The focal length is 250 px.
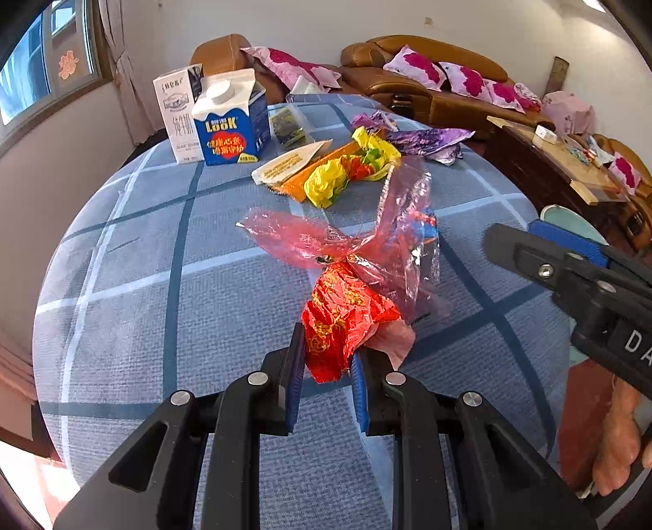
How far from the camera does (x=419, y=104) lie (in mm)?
1467

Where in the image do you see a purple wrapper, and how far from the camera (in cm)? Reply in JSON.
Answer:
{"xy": [424, 138], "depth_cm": 25.5}

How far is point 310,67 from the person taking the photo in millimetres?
1281

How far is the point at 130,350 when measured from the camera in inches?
5.12

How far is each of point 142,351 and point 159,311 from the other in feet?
0.106

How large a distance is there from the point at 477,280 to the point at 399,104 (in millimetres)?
1747

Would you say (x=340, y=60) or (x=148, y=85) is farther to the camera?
(x=340, y=60)

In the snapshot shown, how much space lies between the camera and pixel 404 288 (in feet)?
0.405

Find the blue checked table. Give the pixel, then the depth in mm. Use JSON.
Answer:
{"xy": [159, 294], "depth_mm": 161}

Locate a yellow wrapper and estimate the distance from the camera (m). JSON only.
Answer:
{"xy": [349, 170], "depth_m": 0.212}

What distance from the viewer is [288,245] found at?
14.7 centimetres

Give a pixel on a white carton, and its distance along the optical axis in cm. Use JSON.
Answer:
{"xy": [175, 112], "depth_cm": 23.2}

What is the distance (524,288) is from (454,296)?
0.064 metres

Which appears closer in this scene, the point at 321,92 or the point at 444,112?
the point at 321,92

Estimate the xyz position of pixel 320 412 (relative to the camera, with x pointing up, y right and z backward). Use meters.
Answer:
(-0.075, -0.003, -0.114)

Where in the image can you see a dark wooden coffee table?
(548, 165)

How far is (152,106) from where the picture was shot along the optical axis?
1600mm

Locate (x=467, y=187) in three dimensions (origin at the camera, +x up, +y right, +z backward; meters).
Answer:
(0.082, 0.150, -0.232)

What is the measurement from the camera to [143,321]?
0.146 m

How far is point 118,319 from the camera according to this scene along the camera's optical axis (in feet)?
0.474

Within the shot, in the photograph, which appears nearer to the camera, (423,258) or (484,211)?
(423,258)

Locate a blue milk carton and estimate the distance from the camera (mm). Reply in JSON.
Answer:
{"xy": [230, 120], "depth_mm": 236}
